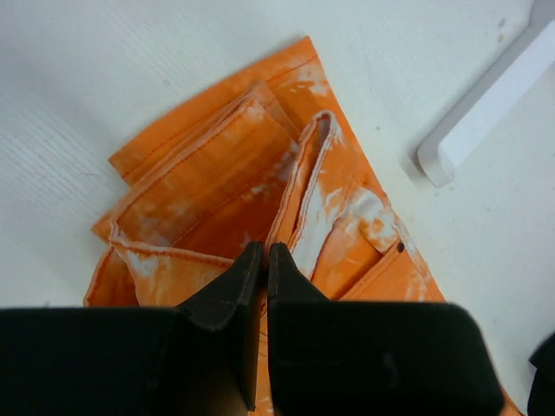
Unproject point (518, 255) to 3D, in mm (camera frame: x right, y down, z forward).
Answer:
(244, 44, 343)

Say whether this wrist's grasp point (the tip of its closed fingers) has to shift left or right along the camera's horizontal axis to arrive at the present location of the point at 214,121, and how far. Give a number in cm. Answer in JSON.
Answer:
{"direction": "left", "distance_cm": 3.4}

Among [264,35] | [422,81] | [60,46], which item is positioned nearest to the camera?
[60,46]

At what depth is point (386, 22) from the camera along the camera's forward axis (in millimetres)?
242

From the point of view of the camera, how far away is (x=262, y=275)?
4.91 inches

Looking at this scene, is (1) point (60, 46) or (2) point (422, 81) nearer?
(1) point (60, 46)

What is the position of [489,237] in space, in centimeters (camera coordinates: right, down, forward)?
(20.3, 2.4, 32.4)

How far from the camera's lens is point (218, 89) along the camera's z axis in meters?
0.210

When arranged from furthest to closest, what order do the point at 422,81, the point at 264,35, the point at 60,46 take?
the point at 422,81, the point at 264,35, the point at 60,46

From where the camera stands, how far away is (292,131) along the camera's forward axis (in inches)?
8.82

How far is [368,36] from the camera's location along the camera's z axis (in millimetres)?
241

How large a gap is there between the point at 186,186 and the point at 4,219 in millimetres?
107

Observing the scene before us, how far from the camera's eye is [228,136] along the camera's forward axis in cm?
20.7

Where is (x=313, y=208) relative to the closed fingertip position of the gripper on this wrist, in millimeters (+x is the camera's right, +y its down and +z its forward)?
(24, -19, 29)

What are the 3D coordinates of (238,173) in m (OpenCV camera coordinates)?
(-0.026, -0.025, 0.215)

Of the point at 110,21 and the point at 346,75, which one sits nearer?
the point at 110,21

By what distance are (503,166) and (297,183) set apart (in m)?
0.245

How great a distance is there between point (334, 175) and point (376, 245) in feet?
0.245

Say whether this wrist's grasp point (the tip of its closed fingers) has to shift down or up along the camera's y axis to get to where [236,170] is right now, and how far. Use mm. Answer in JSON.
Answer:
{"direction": "up", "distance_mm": 43}

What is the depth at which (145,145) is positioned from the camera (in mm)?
204

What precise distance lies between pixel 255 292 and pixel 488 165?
289 mm

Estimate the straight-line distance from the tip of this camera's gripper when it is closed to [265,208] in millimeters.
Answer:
72

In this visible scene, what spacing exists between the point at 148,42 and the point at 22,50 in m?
0.066

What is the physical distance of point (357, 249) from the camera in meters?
0.235

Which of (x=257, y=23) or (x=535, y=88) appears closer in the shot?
(x=257, y=23)

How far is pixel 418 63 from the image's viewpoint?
25.8 centimetres

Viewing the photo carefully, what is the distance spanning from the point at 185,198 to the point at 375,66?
0.166m
